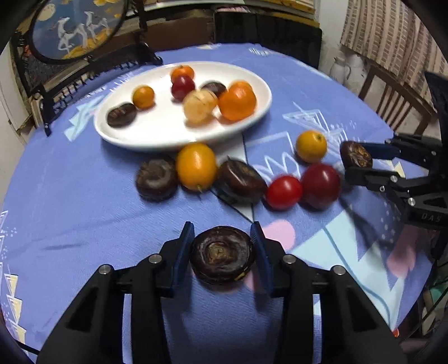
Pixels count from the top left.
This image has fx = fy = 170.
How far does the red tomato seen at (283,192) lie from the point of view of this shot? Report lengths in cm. Roughly 12.6 centimetres.
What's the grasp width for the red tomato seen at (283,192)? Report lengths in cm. Roughly 3.3 centimetres.
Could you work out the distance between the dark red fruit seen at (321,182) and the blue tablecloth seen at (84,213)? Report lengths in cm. Roughly 22.6 centimetres.
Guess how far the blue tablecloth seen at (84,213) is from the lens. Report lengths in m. Roughly 0.137 metres.
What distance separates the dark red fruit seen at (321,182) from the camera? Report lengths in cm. Roughly 12.1 centimetres.
